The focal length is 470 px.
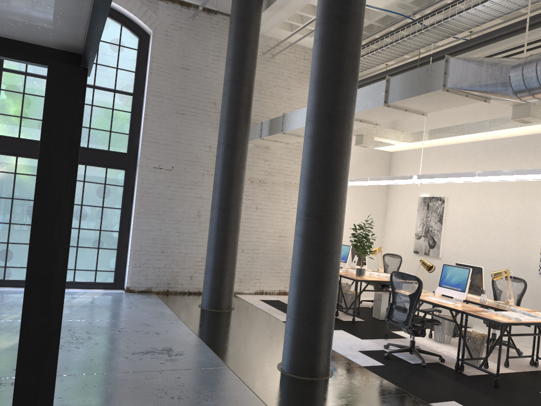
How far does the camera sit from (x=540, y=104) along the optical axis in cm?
501

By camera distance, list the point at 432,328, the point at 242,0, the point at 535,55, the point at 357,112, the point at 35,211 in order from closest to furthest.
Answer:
the point at 35,211
the point at 535,55
the point at 357,112
the point at 432,328
the point at 242,0

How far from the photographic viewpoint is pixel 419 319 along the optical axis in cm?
569

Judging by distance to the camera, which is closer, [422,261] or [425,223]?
[422,261]

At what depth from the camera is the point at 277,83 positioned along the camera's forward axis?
9.53 metres

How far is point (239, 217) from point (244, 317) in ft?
5.35

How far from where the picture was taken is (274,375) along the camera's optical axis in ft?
15.8

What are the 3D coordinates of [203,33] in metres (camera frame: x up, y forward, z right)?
(3.35, 8.86, -1.26)

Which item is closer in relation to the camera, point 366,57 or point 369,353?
point 369,353

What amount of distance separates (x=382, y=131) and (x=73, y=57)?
20.8 feet

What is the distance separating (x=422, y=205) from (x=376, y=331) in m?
3.44

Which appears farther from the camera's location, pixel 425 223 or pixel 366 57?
pixel 425 223

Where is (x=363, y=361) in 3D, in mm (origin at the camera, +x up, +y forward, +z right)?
(-1811, 5599, 1108)

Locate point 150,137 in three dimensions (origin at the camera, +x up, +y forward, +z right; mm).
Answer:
(1326, 8508, -2183)

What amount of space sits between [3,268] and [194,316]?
3500 millimetres

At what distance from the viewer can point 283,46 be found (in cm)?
956

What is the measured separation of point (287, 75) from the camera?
9623mm

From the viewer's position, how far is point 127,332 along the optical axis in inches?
231

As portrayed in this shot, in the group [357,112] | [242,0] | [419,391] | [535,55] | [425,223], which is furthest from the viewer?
[425,223]

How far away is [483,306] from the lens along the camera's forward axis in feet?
20.9

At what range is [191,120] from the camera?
8813 mm

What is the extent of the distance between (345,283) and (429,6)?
17.4 feet

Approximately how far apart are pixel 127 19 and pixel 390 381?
24.5ft
